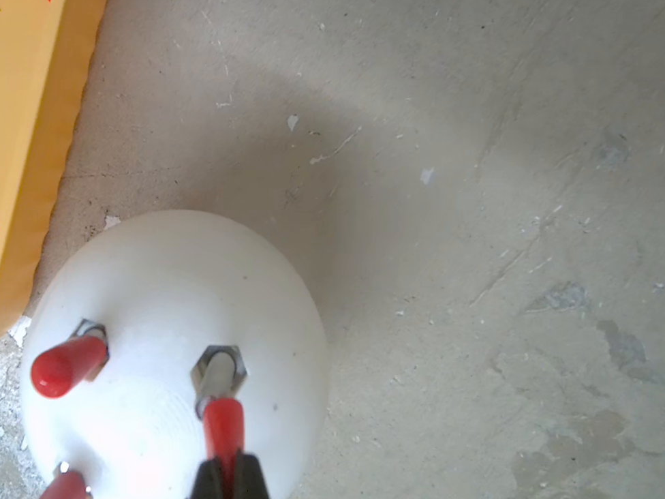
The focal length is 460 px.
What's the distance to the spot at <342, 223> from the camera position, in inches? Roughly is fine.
10 in, roughly.
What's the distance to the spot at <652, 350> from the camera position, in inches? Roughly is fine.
11 in, roughly.
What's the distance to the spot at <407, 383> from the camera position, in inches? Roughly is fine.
10 in, roughly.
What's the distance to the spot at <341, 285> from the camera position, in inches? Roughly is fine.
10 in, roughly.
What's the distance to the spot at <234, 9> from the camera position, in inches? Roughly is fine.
9 in, roughly.
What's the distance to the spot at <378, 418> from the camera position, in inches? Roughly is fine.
10 in, roughly.
